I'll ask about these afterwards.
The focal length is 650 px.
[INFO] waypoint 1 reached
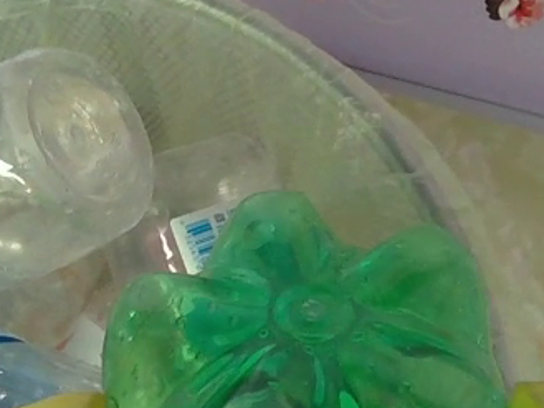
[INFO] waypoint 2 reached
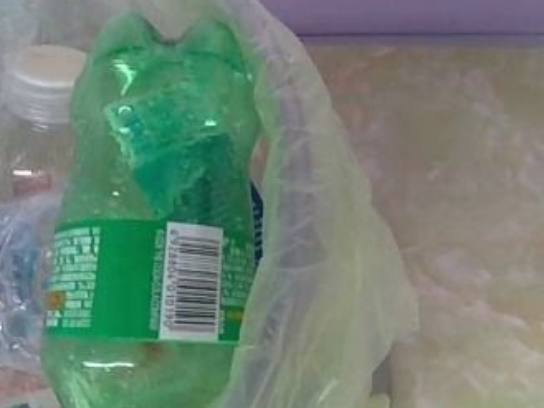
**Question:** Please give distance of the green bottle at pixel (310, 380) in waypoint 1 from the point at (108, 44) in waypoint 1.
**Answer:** Around 14.0 centimetres

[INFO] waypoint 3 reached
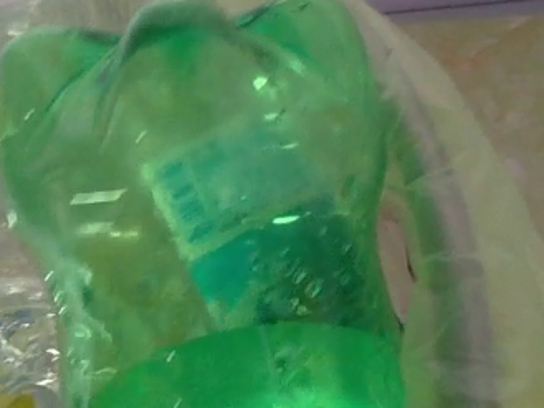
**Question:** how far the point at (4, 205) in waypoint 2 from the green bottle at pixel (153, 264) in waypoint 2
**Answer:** Around 10.1 centimetres

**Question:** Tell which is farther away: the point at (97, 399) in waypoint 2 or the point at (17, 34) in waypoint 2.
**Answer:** The point at (17, 34) in waypoint 2

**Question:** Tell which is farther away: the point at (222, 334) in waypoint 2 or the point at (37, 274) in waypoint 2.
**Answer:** The point at (37, 274) in waypoint 2

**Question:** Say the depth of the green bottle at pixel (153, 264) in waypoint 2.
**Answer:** Around 17.6 centimetres

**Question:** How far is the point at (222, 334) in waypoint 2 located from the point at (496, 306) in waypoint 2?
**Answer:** Around 28.3 centimetres

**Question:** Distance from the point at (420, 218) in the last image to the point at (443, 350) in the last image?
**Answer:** Around 2.1 centimetres

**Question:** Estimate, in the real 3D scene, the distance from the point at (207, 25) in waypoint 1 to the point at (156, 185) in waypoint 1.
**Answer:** Around 5.1 centimetres

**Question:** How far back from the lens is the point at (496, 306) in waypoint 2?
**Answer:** Around 41.3 centimetres

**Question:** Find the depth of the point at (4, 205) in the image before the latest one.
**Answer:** Around 24.8 centimetres

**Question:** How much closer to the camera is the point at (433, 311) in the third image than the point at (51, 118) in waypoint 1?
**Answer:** 7.8 centimetres

